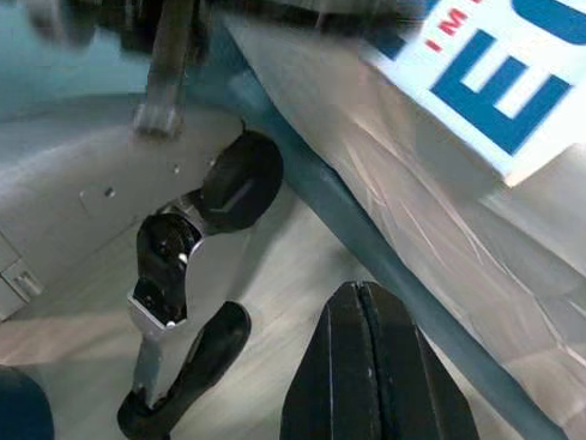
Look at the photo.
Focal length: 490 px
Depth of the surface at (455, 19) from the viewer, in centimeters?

17.3 centimeters

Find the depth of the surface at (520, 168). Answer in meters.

0.152 meters

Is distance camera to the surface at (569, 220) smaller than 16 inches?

Yes

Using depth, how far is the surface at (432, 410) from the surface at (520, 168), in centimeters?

10.8 centimeters

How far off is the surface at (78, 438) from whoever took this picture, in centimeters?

64.9 centimeters

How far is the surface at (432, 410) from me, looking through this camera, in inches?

2.7 inches

